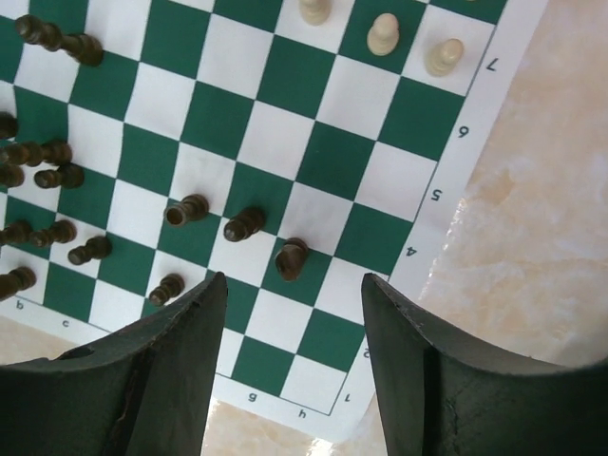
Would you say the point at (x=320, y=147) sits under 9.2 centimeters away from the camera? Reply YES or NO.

NO

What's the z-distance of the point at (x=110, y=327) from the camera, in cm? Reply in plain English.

Its depth is about 26.6 centimeters.

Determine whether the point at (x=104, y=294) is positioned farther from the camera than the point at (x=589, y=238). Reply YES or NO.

YES

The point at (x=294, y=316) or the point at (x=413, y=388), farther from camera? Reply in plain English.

the point at (x=294, y=316)

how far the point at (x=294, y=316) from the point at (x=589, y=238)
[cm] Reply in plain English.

roughly 18.1 centimeters

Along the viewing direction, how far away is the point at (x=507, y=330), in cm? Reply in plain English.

Approximately 23.0 centimeters.

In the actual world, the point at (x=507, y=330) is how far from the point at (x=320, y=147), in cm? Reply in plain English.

Just about 16.2 centimeters.

